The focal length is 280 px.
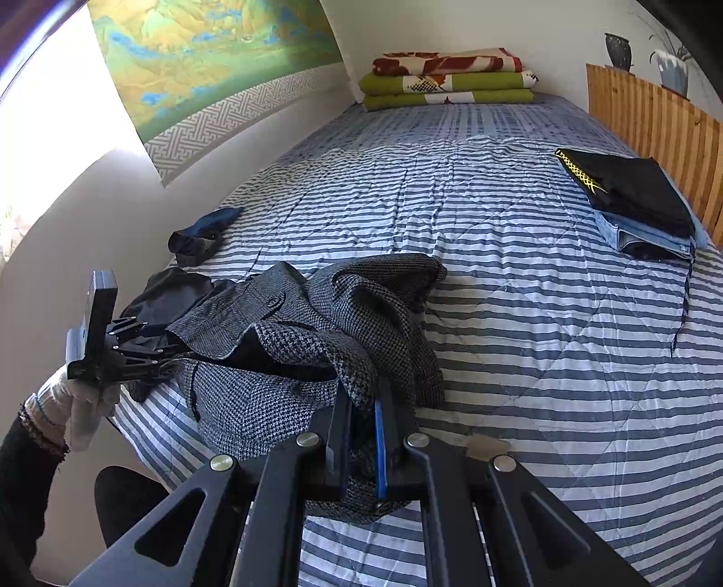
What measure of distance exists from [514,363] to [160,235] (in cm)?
91.2

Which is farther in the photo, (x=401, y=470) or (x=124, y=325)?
(x=124, y=325)

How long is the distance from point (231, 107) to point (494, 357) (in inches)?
42.09

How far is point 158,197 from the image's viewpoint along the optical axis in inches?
24.52

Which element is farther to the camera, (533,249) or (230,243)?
(230,243)

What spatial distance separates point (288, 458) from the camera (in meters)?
0.064

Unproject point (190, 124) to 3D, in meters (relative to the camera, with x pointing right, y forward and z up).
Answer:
(-0.522, 0.592, 0.585)

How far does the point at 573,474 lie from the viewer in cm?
15.3

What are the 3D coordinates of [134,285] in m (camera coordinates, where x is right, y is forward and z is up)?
(-0.656, 0.617, 0.084)

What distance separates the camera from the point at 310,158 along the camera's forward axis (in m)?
0.875

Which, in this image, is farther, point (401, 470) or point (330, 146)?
point (330, 146)

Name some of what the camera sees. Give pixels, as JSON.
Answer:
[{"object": "coat", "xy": [316, 324]}, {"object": "wooden slatted rail", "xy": [655, 112]}]

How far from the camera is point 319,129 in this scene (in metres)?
1.194

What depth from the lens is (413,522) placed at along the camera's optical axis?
7.10 inches

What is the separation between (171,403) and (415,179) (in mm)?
606

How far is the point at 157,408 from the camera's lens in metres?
0.358

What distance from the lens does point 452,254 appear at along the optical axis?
1.160 ft

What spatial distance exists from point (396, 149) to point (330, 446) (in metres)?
0.766
